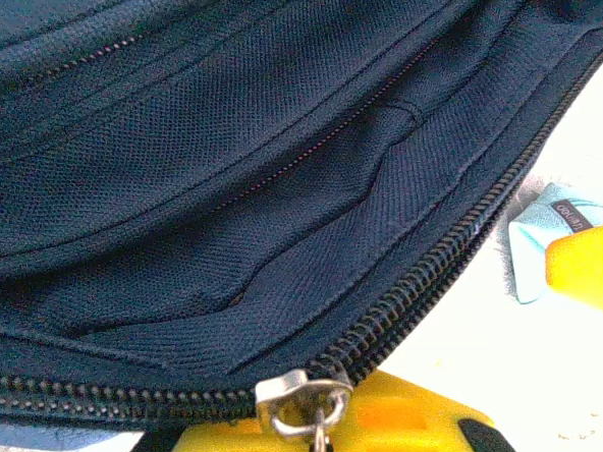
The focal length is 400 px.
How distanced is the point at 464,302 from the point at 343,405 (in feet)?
0.525

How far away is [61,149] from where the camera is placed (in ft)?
0.400

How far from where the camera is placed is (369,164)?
14.5 centimetres

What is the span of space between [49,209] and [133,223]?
23 mm

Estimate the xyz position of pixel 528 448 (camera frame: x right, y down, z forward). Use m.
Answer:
(0.127, 0.125, 0.216)

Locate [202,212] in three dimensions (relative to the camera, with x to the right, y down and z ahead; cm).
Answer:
(-3.3, -0.5, 13.6)

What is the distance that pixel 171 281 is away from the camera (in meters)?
0.125

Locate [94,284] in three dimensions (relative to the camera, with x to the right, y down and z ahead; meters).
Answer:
(-0.062, 0.018, 0.122)

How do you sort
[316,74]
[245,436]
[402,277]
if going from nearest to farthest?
[245,436] → [402,277] → [316,74]

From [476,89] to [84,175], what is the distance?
0.463 feet

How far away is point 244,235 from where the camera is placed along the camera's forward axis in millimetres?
136

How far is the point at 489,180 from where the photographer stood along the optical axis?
0.111m

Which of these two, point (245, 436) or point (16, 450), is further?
point (16, 450)

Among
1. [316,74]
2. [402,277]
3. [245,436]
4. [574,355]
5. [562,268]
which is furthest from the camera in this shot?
[574,355]

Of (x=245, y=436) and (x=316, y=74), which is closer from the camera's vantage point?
(x=245, y=436)

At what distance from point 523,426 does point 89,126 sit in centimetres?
25.3

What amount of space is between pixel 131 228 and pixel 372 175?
3.24 inches

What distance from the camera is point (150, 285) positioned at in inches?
4.86

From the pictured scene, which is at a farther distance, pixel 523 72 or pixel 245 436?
pixel 523 72

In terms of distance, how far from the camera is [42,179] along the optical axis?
11.9 centimetres

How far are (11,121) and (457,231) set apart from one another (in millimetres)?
129

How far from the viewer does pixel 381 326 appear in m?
0.077

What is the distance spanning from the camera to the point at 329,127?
0.149 m
